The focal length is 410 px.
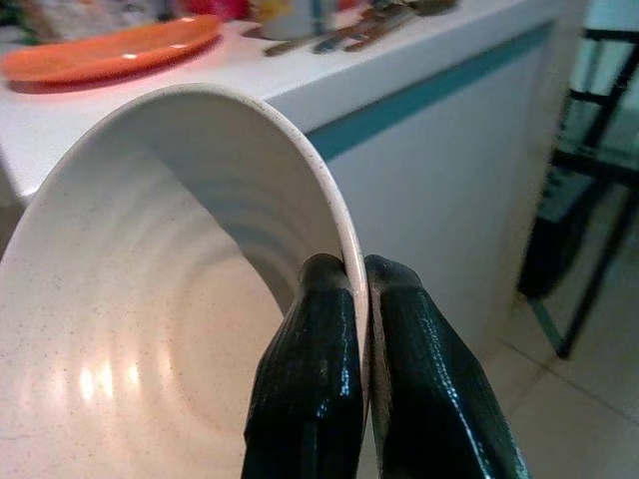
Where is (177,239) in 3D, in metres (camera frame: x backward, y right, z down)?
(-0.167, -0.061, 0.001)

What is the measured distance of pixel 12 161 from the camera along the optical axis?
0.186m

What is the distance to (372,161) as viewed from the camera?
374mm

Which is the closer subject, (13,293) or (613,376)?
(13,293)

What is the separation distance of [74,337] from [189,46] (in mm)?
313

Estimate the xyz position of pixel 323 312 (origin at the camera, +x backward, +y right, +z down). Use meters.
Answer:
(-0.070, 0.000, 0.013)

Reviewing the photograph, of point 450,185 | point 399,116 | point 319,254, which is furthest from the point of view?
point 450,185

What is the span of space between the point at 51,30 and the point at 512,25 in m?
0.549

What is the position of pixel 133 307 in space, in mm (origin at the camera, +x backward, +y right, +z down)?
(-170, -81, 29)

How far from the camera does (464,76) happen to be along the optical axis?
416 millimetres

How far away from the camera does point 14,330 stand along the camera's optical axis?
0.155 metres

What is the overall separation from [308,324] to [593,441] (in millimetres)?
1011

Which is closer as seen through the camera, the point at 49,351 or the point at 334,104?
the point at 49,351

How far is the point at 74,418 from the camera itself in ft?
0.497

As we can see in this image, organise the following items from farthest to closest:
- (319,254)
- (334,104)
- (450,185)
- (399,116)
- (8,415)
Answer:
(450,185) → (399,116) → (334,104) → (8,415) → (319,254)

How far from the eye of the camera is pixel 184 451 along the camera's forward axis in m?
0.143

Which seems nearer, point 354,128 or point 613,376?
point 354,128

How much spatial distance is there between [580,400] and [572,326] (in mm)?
159

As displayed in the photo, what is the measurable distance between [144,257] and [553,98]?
0.621 meters

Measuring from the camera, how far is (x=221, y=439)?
14.1 cm

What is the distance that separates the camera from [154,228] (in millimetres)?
167

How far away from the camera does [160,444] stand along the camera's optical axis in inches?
5.81
